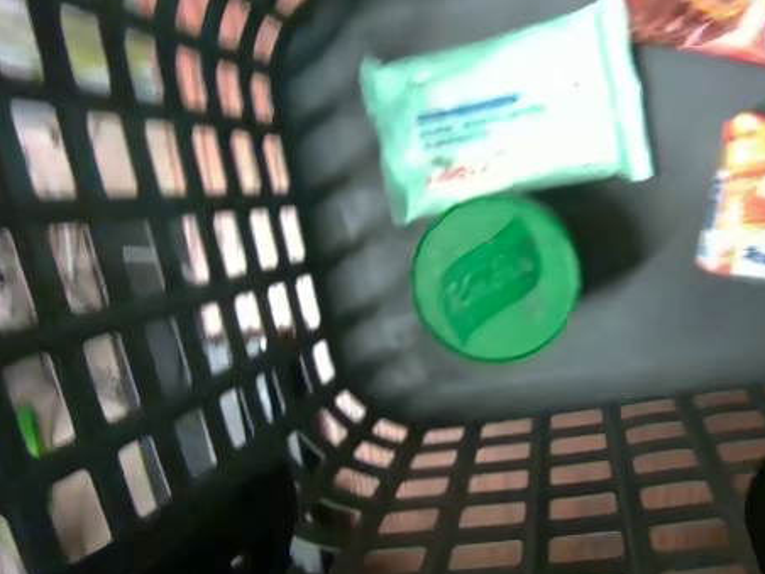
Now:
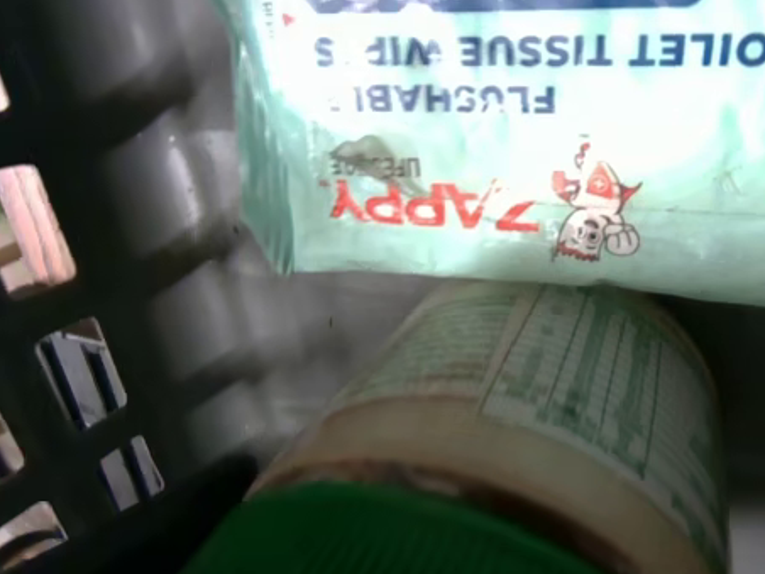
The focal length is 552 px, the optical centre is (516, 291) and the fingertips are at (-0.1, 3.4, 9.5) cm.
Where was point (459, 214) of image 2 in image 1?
[467, 174]
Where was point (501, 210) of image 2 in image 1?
[479, 169]
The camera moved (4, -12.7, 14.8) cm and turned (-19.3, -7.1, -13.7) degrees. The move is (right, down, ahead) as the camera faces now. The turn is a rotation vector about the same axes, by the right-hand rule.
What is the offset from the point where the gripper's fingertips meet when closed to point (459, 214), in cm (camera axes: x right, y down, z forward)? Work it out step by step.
Same point in image 1: (467, 174)
Lens distortion: small
Corrected for the turn = (467, 174) rotated by (19.3, 7.1, 13.7) degrees = (591, -44)
Shift in y = -44 - 214 = -258 px
Pixels from centre = -44 - 291 = -335 px
Depth = (focal length * move down - pixels from centre * move ahead) / shift = (552 * (-12.7) - (-335) * 14.8) / (-258) = (-7010.4 - (-4958)) / (-258) = -2052.4 / (-258) = 8.0 cm
Right of the camera = (x - centre x) * depth / focal length = (459 - 516) * 8.0 / 552 = -0.8 cm
Down from the camera = (y - centre y) * depth / focal length = (214 - 291) * 8.0 / 552 = -1.1 cm
From the fingertips = (right, down, depth) - fingertips = (-0.8, -1.1, 8.0) - (-0.1, 3.4, 9.5) = (-0.7, -4.5, -1.5) cm
Between the fingers? no
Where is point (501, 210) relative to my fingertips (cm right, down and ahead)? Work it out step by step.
Same point in image 1: (479, 169)
Lens distortion: small
Corrected for the turn = (479, 169) rotated by (19.3, 7.1, 13.7) degrees = (606, -47)
Shift in y = -47 - 210 = -257 px
Pixels from centre = -47 - 291 = -338 px
Depth = (focal length * move down - pixels from centre * move ahead) / shift = (552 * (-12.7) - (-338) * 14.8) / (-257) = (-7010.4 - (-5002.4)) / (-257) = -2008 / (-257) = 7.8 cm
Right of the camera = (x - centre x) * depth / focal length = (501 - 516) * 7.8 / 552 = -0.2 cm
Down from the camera = (y - centre y) * depth / focal length = (210 - 291) * 7.8 / 552 = -1.1 cm
From the fingertips = (right, down, depth) - fingertips = (-0.2, -1.1, 7.8) - (-0.1, 3.4, 9.5) = (-0.1, -4.5, -1.7) cm
Between the fingers? no
